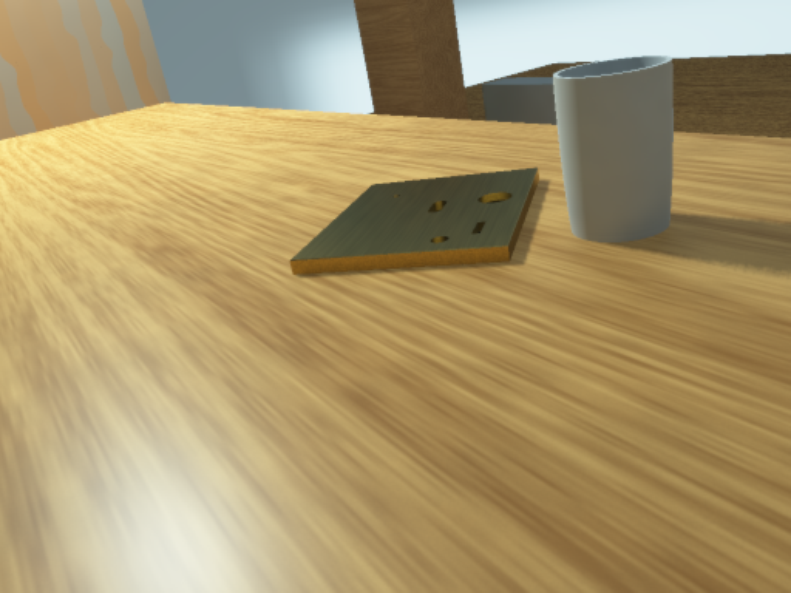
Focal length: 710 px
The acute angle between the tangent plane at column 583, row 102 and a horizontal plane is 90°.
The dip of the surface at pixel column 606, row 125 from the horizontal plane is 89°.
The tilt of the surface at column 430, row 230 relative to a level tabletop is 1°.
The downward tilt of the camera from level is 22°.
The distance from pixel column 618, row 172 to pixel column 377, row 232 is 5.2 in.
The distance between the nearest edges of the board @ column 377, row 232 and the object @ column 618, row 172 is 1.0 in.
